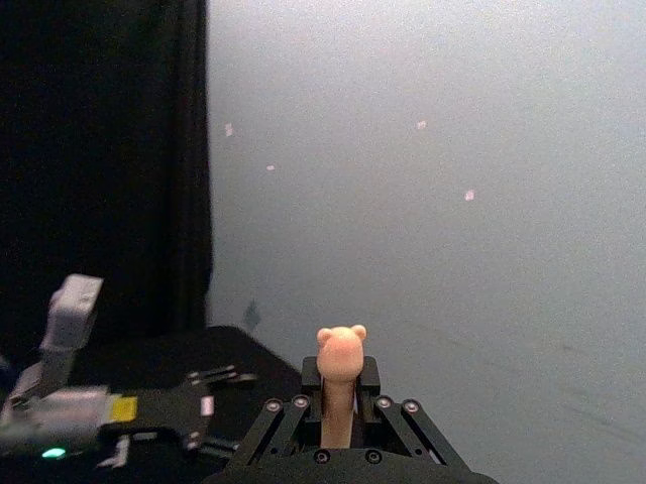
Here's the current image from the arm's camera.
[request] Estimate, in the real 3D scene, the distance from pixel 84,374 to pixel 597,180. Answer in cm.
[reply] 80.2 cm
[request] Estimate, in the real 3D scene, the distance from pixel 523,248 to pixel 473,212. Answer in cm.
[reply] 7.1 cm
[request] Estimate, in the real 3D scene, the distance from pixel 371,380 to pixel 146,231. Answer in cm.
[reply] 91.8 cm
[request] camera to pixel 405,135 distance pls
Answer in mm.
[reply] 540 mm
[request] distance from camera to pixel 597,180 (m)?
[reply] 0.371 m
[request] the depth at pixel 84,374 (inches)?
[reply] 27.2 in
